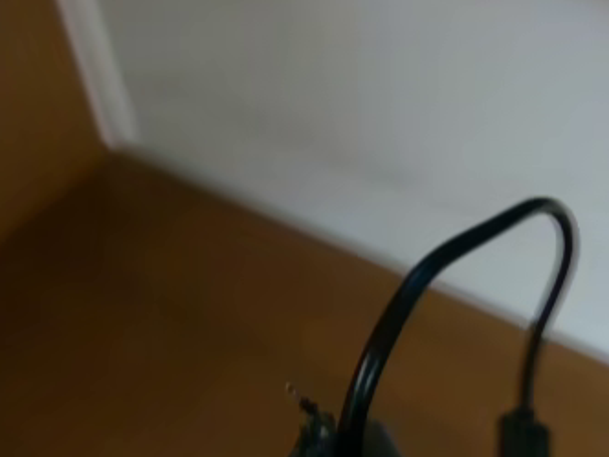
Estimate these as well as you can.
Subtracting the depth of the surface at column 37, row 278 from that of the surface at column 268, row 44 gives -0.101 m.
